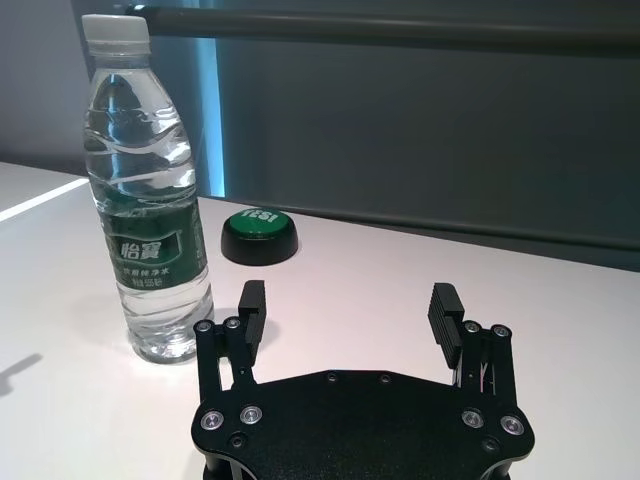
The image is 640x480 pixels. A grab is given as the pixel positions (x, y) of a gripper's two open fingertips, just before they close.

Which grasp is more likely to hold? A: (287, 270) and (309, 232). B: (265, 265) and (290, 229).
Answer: B

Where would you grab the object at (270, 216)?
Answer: [[217, 245], [300, 241]]

